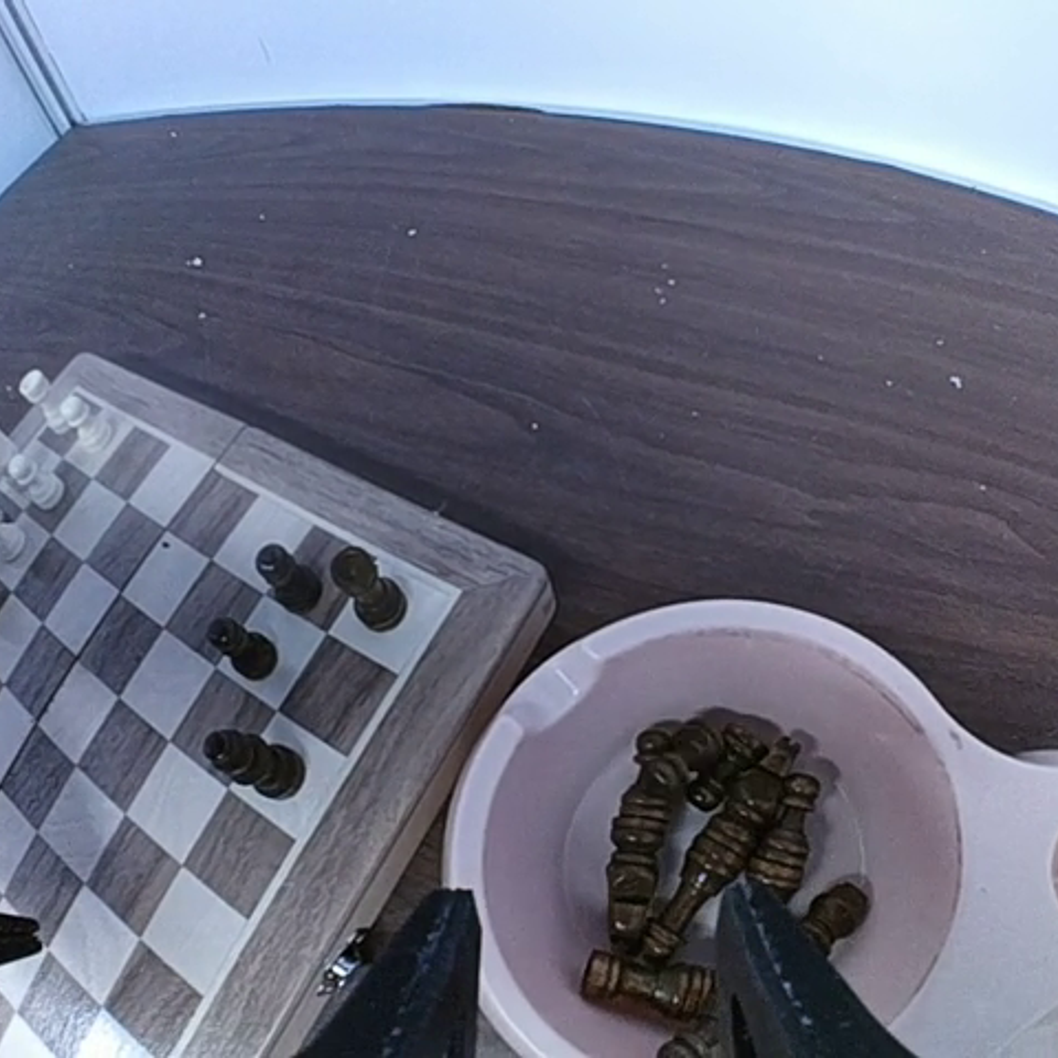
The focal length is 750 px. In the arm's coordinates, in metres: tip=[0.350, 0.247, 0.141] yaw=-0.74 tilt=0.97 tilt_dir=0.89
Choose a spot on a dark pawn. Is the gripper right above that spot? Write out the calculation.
Dark pawn: pixel (250, 651)
Where the gripper would land: (639, 929)
Gap right in the picture ~ -0.118 m
Gap up in the picture ~ 0.080 m
Picture right, in the arm's axes = (cos(yaw), sin(yaw)) = (cos(-0.74), sin(-0.74)) = (0.738, -0.674)
Picture up, in the arm's axes = (-sin(yaw), cos(yaw)) = (0.674, 0.738)
Move = gap right * picture right + gap up * picture up = -0.118 * (0.738, -0.674) + 0.080 * (0.674, 0.738) = (-0.033, 0.139) m
New position = tip + move = (0.350, 0.247) + (-0.033, 0.139) = (0.317, 0.386) m
Distance to move = sqrt((-0.033)**2 + 0.139**2) = 0.143 m
Lined up (within 0.02 m)? 0.143 >= 0.02, so no
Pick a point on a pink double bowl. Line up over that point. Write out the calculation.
Pink double bowl: pixel (1032, 926)
Where the gripper would land: (639, 929)
Gap right in the picture ~ 0.101 m
Gap up in the picture ~ -0.013 m
Picture right, in the arm's axes = (cos(yaw), sin(yaw)) = (cos(-0.74), sin(-0.74)) = (0.738, -0.674)
Picture up, in the arm's axes = (-sin(yaw), cos(yaw)) = (0.674, 0.738)
Move = gap right * picture right + gap up * picture up = 0.101 * (0.738, -0.674) + (-0.013) * (0.674, 0.738) = (0.066, -0.078) m
New position = tip + move = (0.350, 0.247) + (0.066, -0.078) = (0.416, 0.169) m
Distance to move = sqrt(0.066**2 + (-0.078)**2) = 0.102 m
Lined up already (within 0.02 m)? 0.102 >= 0.02, so no
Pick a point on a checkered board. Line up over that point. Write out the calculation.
Checkered board: pixel (58, 799)
Where the gripper would land: (639, 929)
Gap right in the picture ~ -0.201 m
Gap up in the picture ~ 0.027 m
Picture right, in the arm's axes = (cos(yaw), sin(yaw)) = (cos(-0.74), sin(-0.74)) = (0.738, -0.674)
Picture up, in the arm's axes = (-sin(yaw), cos(yaw)) = (0.674, 0.738)
Move = gap right * picture right + gap up * picture up = -0.201 * (0.738, -0.674) + 0.027 * (0.674, 0.738) = (-0.130, 0.155) m
New position = tip + move = (0.350, 0.247) + (-0.130, 0.155) = (0.220, 0.402) m
Distance to move = sqrt((-0.130)**2 + 0.155**2) = 0.202 m
Lined up already (within 0.02 m)? 0.202 >= 0.02, so no
